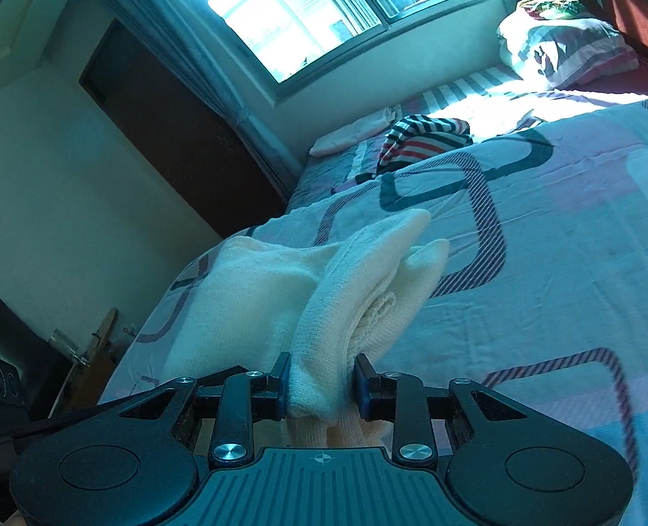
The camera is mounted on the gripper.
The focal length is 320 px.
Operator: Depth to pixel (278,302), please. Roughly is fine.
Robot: 0.16 m.
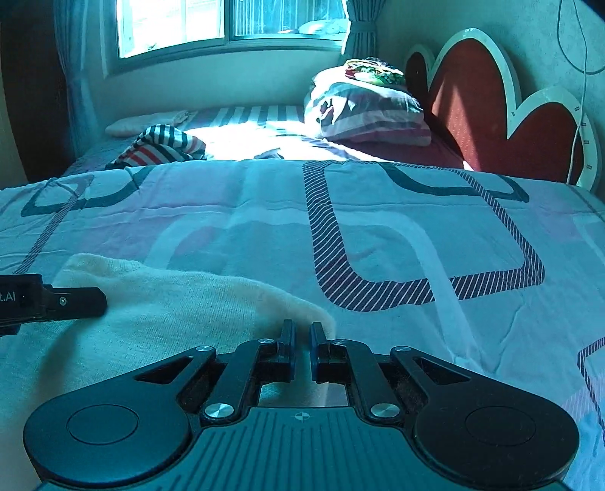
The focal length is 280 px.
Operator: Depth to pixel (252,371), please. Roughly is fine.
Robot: 0.08 m.
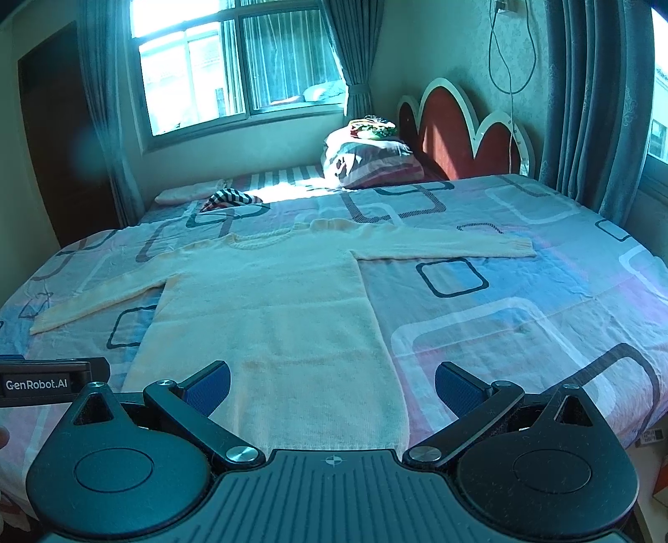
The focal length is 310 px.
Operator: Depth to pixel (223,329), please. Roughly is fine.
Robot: 0.45 m.
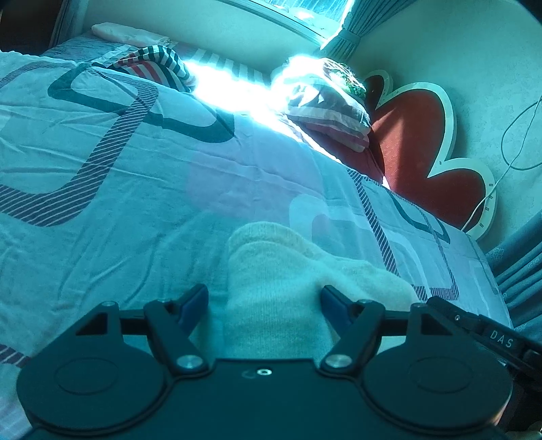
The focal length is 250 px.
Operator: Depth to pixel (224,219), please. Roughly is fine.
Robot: 0.20 m.
